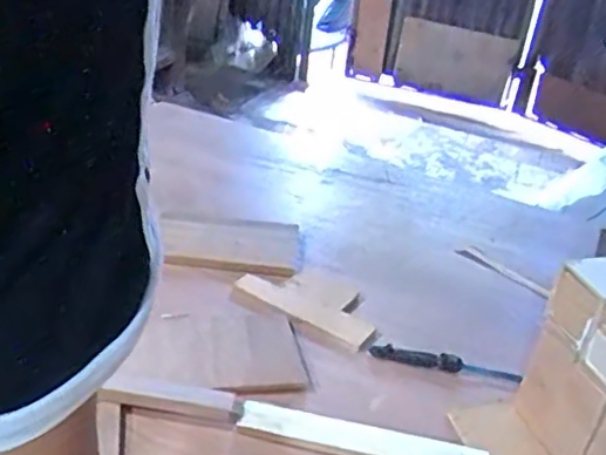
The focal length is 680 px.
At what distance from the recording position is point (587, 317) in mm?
682

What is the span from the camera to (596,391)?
2.251ft

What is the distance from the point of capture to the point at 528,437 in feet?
2.481

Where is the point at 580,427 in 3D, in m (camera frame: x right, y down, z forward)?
(0.288, 0.207, 0.709)

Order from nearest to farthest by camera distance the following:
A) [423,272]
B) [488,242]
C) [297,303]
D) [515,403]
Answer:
[515,403] < [297,303] < [423,272] < [488,242]

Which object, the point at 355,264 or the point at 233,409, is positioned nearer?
the point at 233,409

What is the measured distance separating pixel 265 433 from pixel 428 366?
0.234 metres

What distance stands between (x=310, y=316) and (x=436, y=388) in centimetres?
19.2

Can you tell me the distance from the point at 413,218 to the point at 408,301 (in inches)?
9.02

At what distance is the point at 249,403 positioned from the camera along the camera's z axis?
0.738 meters

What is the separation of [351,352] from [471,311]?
0.684 feet

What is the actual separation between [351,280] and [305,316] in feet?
0.405

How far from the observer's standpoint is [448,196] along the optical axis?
123.7 centimetres

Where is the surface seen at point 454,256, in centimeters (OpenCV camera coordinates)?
(23.9, 4.6, 107.9)

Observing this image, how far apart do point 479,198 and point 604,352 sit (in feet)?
2.276

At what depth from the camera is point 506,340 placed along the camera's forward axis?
36.01 inches

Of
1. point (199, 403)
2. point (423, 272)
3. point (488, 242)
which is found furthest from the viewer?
point (488, 242)

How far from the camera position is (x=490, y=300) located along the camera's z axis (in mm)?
983

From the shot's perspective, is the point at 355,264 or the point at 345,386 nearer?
the point at 345,386

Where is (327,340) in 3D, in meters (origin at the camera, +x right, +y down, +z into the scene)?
(0.031, 0.144, 0.861)

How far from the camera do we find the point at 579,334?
68.4cm

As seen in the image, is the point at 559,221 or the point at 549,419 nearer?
the point at 549,419

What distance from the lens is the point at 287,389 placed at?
2.554 feet
